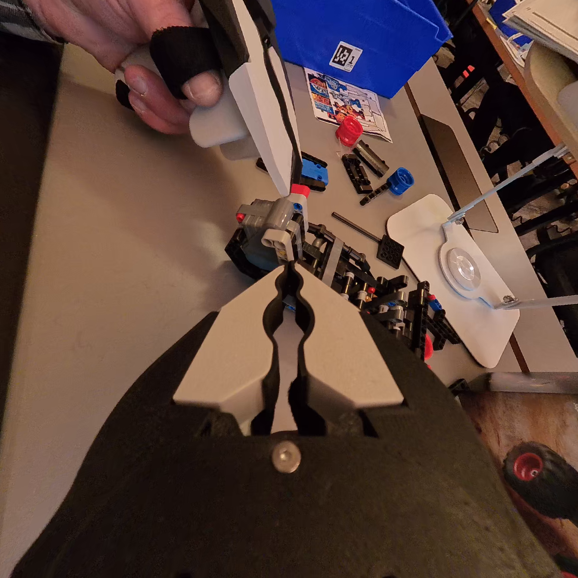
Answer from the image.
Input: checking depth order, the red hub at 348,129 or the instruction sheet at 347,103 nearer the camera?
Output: The red hub.
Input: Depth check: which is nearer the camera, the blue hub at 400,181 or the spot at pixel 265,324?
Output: The spot at pixel 265,324.
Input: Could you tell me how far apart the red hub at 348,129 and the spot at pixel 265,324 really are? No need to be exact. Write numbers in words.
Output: Three hundred twenty-seven millimetres.
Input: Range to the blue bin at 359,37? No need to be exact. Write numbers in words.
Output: Three hundred twenty-eight millimetres.
